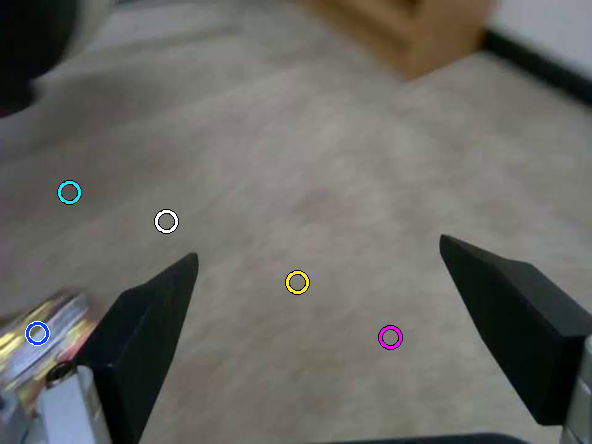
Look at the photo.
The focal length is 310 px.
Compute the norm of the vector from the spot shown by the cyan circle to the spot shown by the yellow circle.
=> around 35.3 centimeters
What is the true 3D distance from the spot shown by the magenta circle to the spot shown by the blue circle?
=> around 36.8 centimeters
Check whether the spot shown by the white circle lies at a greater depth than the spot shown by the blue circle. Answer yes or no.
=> yes
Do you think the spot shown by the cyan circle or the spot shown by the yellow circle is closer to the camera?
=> the spot shown by the yellow circle
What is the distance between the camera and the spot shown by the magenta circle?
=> around 35.0 centimeters
